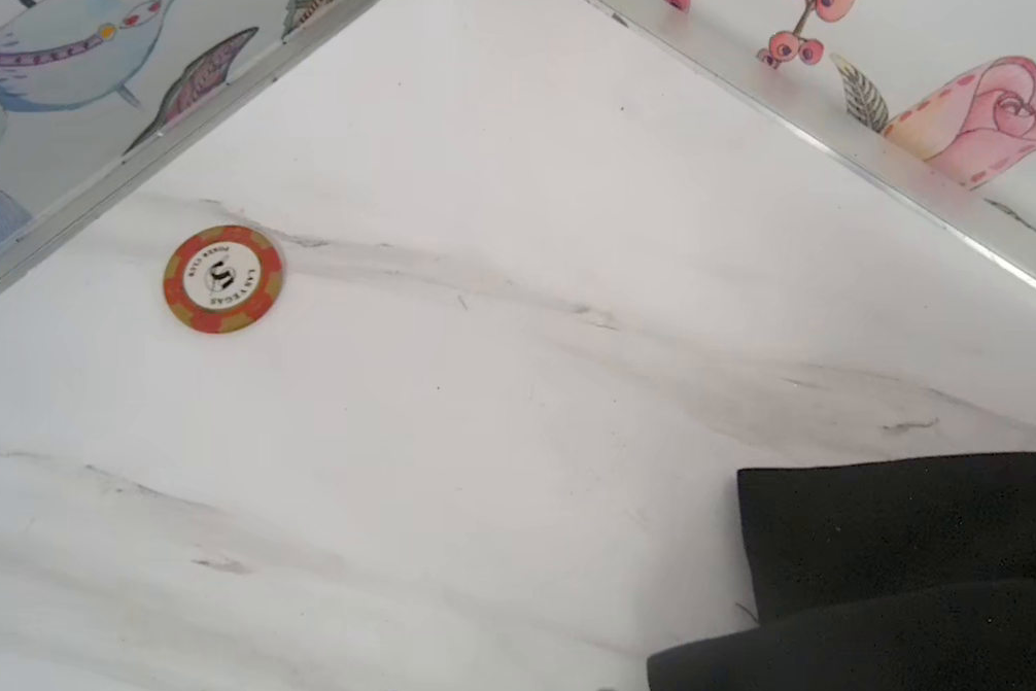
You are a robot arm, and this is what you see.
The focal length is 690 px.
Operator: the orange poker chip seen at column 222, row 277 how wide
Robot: ~4.1 cm
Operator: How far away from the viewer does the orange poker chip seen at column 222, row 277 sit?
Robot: ~24.2 cm
